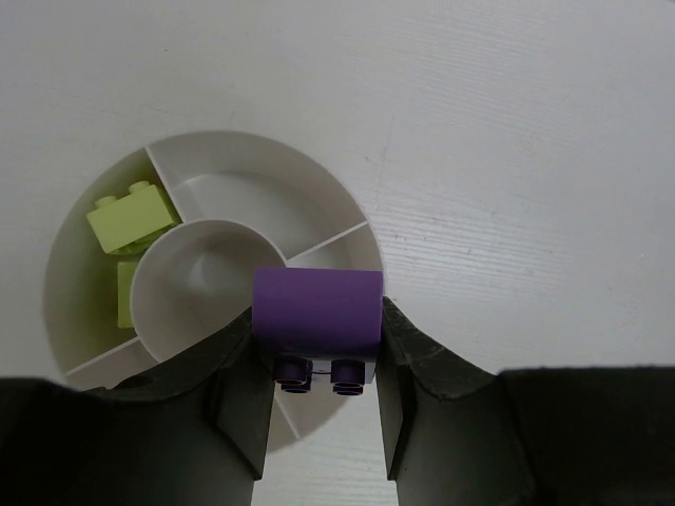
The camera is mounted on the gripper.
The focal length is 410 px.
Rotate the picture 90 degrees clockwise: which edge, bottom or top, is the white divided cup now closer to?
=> top
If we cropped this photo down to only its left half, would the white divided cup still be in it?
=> yes
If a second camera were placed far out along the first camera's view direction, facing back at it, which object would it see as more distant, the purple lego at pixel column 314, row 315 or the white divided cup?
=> the purple lego
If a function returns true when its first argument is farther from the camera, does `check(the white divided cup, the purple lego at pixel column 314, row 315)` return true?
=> yes
